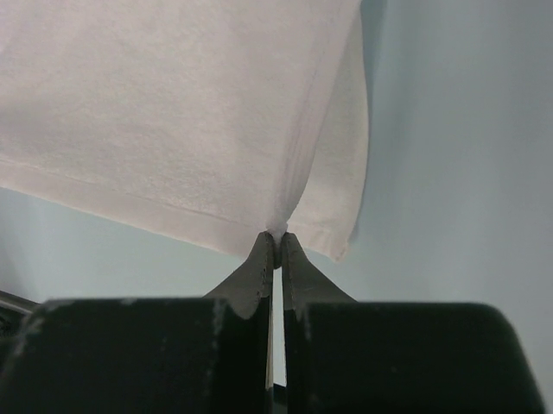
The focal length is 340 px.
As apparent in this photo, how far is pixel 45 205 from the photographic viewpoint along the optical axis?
36.8 centimetres

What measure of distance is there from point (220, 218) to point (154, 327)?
0.21m

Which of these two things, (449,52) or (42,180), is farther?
(42,180)

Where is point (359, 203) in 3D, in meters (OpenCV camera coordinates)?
(0.050, -0.003, 0.216)

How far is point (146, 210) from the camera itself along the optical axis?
0.848 ft

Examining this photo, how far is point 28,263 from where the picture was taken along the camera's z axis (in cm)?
43.4

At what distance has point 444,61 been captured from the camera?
0.560 ft

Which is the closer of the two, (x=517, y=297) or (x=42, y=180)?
(x=517, y=297)

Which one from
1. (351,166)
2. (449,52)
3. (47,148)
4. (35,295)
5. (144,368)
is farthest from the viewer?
(35,295)

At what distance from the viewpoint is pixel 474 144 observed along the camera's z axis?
17.8cm

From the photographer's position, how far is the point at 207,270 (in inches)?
11.66

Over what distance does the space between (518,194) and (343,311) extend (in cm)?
19.0

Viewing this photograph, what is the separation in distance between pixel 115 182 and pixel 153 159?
42mm

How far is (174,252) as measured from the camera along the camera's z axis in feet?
1.00

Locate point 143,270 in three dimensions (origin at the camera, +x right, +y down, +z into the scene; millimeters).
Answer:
(-137, 61, 336)

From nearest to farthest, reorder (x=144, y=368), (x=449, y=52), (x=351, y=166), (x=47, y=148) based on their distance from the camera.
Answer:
(x=144, y=368) → (x=449, y=52) → (x=351, y=166) → (x=47, y=148)

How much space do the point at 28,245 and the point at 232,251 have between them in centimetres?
32.9

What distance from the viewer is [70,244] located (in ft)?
1.23

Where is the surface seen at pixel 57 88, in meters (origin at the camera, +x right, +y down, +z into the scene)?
(-0.170, -0.092, 0.255)

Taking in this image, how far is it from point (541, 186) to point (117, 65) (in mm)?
270

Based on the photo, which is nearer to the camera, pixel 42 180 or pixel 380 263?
pixel 380 263

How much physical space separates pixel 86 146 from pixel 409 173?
0.24 m

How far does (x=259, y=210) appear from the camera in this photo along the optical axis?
22.7 cm
